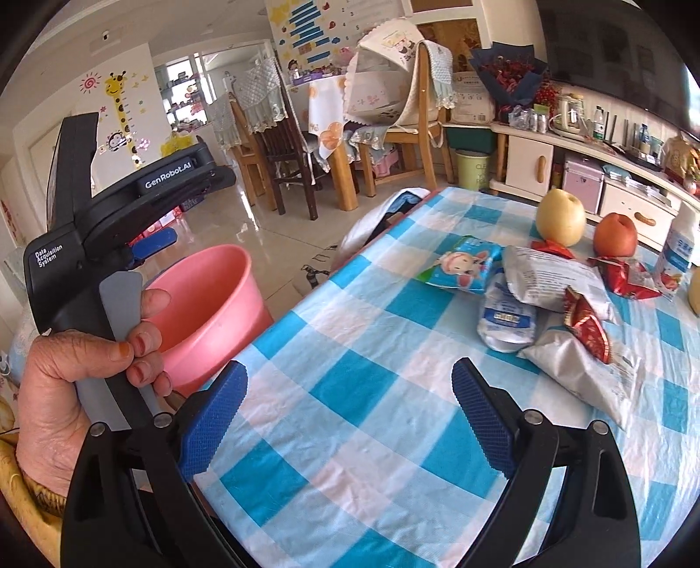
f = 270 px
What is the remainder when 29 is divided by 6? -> The remainder is 5.
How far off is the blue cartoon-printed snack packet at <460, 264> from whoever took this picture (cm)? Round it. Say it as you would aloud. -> twenty-seven centimetres
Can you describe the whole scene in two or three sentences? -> A wide-angle view shows two gripper jaws in front of a table covered in blue and white checks, where packets, fruit and a white bottle are grouped on the right. A hand holds another black gripper device on the left, near a pink bucket. Behind are wooden chairs, a cloth-covered table, a long cabinet below a dark screen, and a wall decorated with a giraffe.
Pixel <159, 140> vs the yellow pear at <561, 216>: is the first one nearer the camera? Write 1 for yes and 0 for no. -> 0
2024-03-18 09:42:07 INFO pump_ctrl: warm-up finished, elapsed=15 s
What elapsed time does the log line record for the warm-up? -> The log line records an elapsed time of 15 s.
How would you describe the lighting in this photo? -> Bright indoor light
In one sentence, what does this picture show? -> A hand holds a data-collection gripper beside a table with a checked cover, with fruit and snack packets on it, in a home living area.
